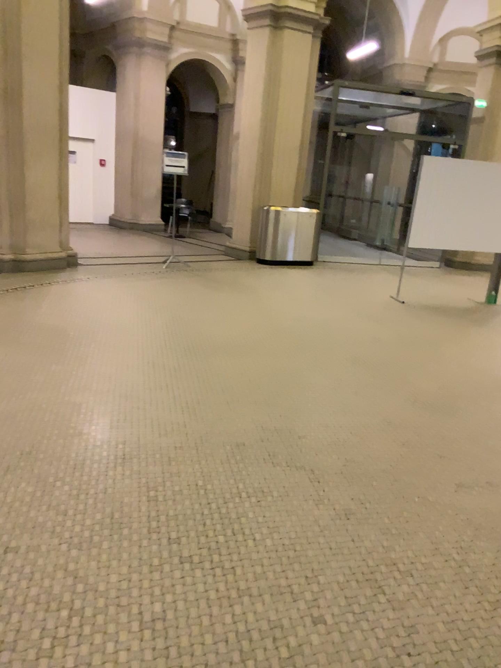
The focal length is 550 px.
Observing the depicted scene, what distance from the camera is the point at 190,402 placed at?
11.9ft

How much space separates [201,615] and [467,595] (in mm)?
1024

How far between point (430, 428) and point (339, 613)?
1.89 metres

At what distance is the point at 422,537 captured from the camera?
244 cm

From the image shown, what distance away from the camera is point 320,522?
8.16 ft

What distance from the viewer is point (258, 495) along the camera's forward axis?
265 centimetres

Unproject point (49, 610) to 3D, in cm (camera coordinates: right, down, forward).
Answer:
(-68, 96, 186)

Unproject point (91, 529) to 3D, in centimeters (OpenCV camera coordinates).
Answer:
(-66, 84, 229)

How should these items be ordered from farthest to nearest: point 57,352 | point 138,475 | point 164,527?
1. point 57,352
2. point 138,475
3. point 164,527

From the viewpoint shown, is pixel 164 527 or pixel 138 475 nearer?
pixel 164 527

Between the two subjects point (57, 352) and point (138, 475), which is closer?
point (138, 475)

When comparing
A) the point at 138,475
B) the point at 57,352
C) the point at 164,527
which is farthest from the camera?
the point at 57,352

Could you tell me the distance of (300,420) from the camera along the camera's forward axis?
3.52m

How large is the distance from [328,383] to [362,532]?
183cm

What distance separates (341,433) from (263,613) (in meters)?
1.60

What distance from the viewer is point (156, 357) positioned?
14.4ft

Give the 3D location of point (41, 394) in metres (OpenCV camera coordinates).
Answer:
(-1.34, 0.43, 3.55)

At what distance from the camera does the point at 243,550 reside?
2244 millimetres

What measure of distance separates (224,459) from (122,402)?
0.91 meters

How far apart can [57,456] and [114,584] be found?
999 millimetres

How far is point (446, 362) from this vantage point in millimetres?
4980

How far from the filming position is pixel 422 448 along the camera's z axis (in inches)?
130
